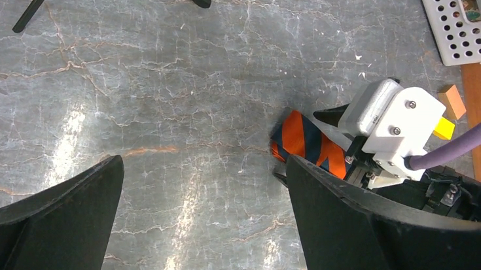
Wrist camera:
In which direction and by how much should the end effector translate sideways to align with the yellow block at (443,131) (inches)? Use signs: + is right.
+14.0
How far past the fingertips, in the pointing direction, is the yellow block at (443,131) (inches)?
7.0
